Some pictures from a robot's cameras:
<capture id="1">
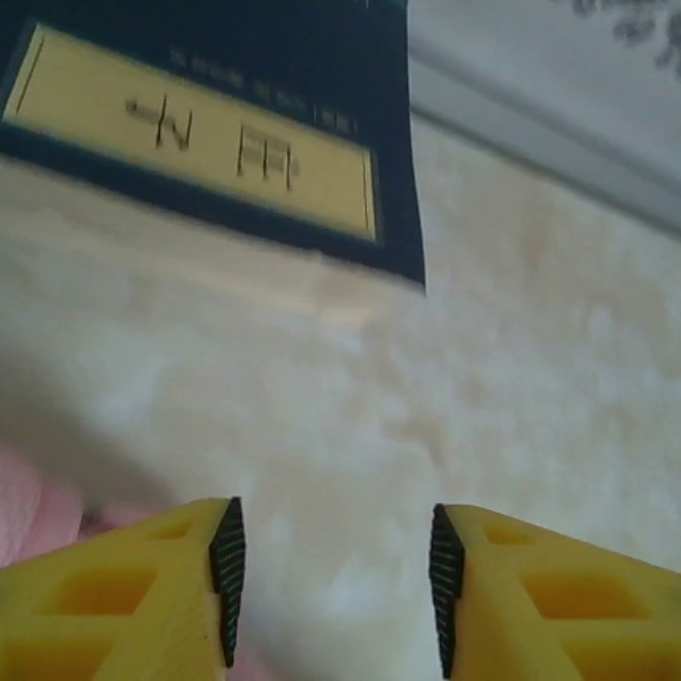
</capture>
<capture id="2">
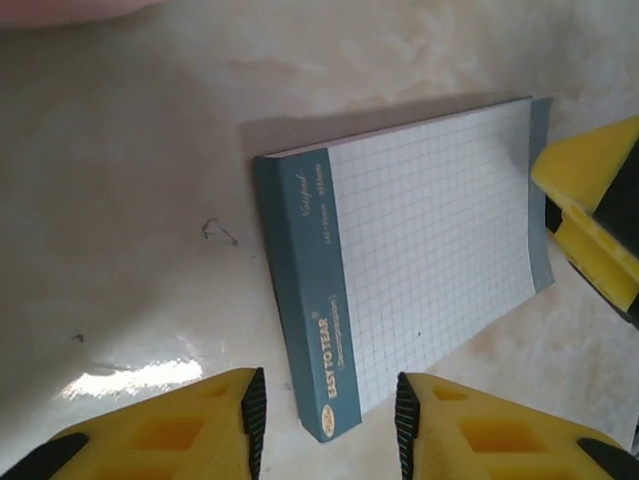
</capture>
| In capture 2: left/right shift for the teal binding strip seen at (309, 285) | 0.6 centimeters left |
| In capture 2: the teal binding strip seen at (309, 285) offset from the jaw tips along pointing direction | 3.6 centimeters |
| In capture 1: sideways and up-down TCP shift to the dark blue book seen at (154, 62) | 4.7 centimeters left / 5.8 centimeters up |
